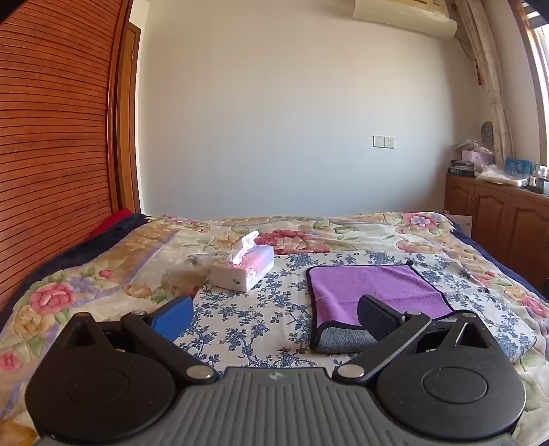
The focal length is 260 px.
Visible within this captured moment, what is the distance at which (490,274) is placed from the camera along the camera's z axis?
512 millimetres

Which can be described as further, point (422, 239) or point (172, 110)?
point (172, 110)

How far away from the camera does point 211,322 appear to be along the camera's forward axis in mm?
377

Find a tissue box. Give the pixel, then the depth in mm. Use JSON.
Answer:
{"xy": [244, 269], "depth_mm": 464}

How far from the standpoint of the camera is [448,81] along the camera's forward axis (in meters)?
1.317

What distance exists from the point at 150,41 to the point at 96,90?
4.158 feet

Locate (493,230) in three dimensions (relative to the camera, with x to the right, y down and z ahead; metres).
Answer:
(1.212, -0.040, 1.050)

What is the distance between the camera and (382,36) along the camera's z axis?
1273 mm

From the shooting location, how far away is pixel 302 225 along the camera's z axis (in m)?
0.960

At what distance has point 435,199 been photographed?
63.08 inches

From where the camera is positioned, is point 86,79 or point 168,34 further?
point 168,34

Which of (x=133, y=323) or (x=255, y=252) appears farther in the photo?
(x=255, y=252)

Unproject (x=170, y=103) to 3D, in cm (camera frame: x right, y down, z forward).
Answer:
(-74.6, -93.7, 149.3)

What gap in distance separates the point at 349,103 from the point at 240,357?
163.5 cm

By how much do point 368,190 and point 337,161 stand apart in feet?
0.950

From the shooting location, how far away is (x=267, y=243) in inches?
31.71

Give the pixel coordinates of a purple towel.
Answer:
[374,290]

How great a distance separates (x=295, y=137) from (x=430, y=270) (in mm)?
1275

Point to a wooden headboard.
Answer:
[51, 137]

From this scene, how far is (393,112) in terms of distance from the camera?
57.22 inches

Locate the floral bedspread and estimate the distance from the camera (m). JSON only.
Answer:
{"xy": [240, 316], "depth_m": 0.396}
